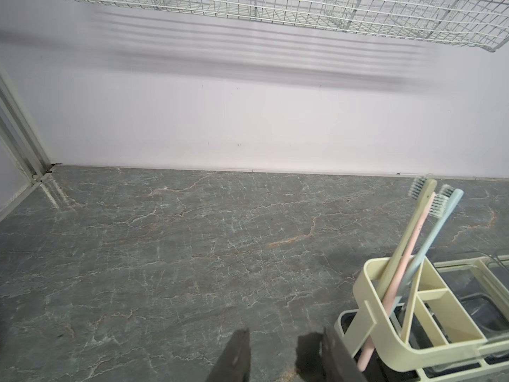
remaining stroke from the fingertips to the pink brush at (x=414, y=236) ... 12 cm
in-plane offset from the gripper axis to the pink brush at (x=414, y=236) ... Right by 12 cm, then down by 3 cm
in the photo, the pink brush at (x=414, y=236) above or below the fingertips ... Above
